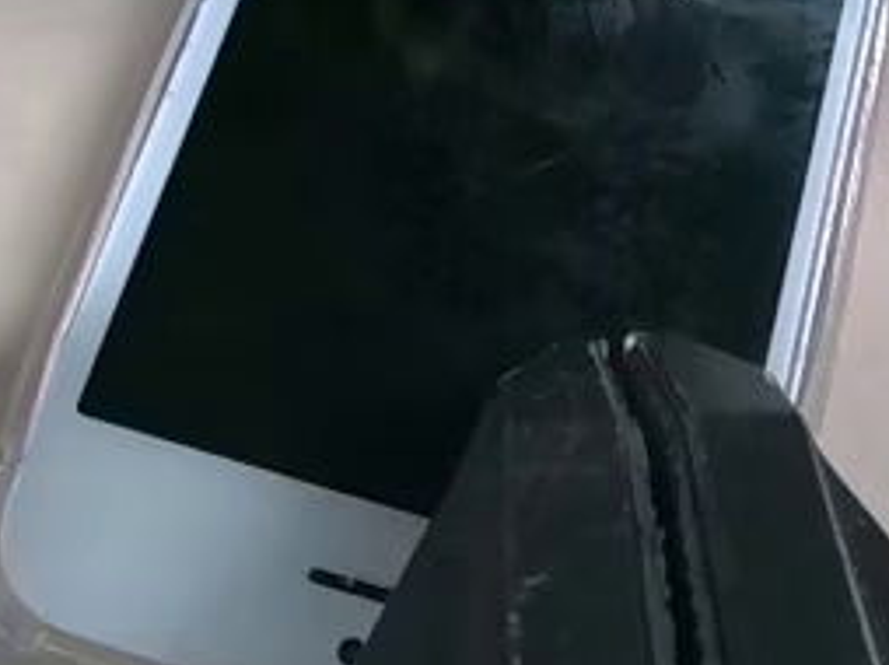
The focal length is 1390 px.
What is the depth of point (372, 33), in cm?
11.5
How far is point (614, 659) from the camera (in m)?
0.063
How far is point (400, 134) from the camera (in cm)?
11.2
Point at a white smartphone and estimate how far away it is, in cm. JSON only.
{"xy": [523, 64], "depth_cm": 11.5}
